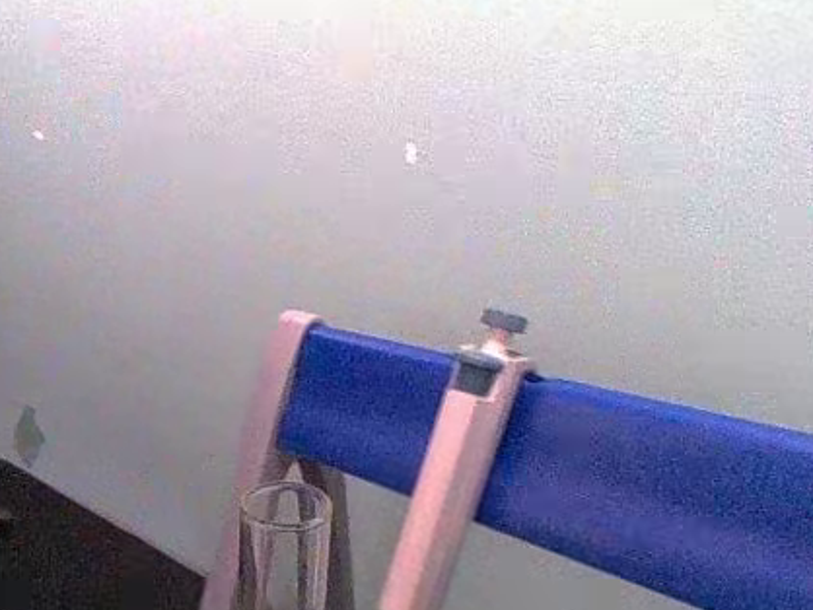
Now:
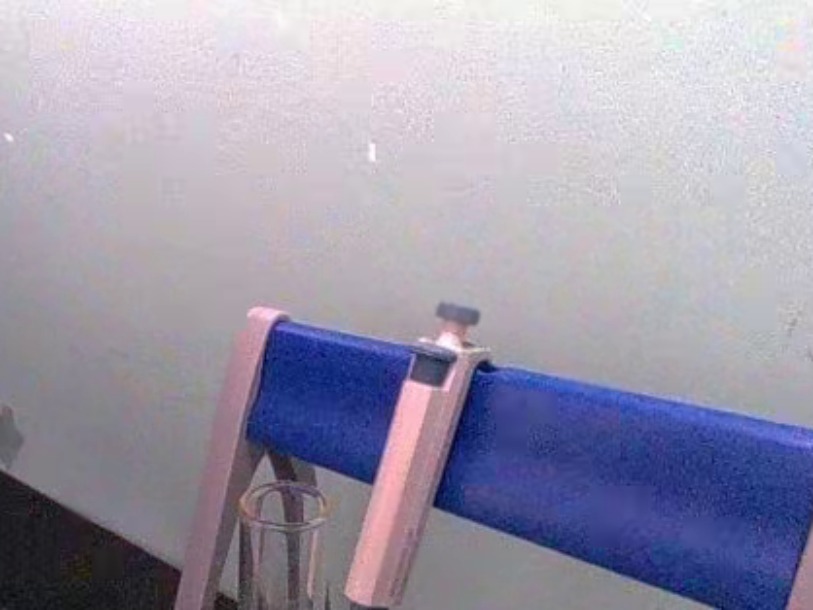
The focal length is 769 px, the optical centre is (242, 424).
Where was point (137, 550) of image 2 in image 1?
[157, 555]
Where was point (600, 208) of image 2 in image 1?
[651, 216]
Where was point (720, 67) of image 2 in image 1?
[786, 70]
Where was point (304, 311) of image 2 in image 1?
[340, 316]
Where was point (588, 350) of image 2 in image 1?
[634, 363]
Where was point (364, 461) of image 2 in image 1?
[402, 471]
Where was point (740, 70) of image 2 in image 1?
[807, 74]
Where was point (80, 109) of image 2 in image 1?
[111, 108]
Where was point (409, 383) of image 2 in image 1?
[451, 392]
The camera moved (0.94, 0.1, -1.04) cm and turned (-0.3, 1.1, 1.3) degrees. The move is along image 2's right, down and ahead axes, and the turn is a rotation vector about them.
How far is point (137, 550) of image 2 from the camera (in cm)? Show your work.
In image 1: (157, 555)
Lens distortion: small
With the camera's turn undone = (157, 555) rotated by (0.3, -1.1, -1.3) degrees = (145, 553)
Parallax in x = 145 - 137 = 8 px, too small to triangulate
Estimated depth ≈ 73.2 cm
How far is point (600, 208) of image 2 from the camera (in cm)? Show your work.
In image 1: (651, 216)
Lens distortion: small
With the camera's turn undone = (651, 216) rotated by (0.3, -1.1, -1.3) degrees = (628, 205)
Parallax in x = 628 - 600 = 28 px
Pixels from centre = 628 - 242 = 386 px
Depth = (focal length * move right - pixels from centre * move ahead) / parallax = (769 * 0.94 - 386 * (-1.04)) / 28 = (722.86 - (-401.44)) / 28 = 1124.3 / 28 = 40.2 cm
